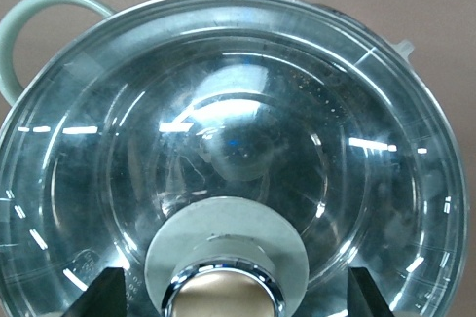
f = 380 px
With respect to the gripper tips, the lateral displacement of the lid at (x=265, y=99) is 1.2 cm right.
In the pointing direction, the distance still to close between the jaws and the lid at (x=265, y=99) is 3.9 cm.
